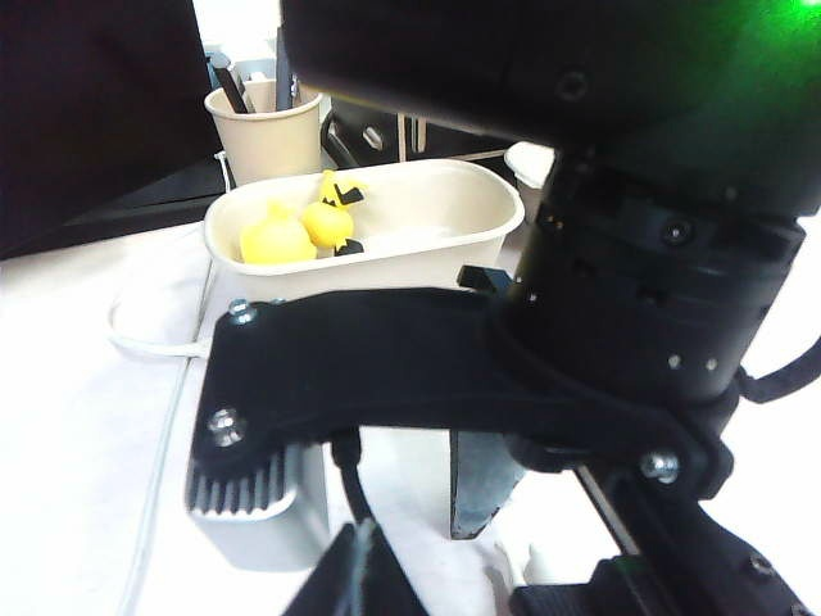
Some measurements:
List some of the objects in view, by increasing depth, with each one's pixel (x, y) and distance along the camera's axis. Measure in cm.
1. white cable: [140, 560], 22.1 cm
2. yellow toy: [280, 238], 32.2 cm
3. black pen: [221, 63], 32.5 cm
4. black monitor: [103, 113], 33.3 cm
5. yellow toy: [327, 221], 35.4 cm
6. beige cup: [270, 143], 36.4 cm
7. white plastic object: [418, 222], 40.5 cm
8. white plastic object: [530, 163], 41.1 cm

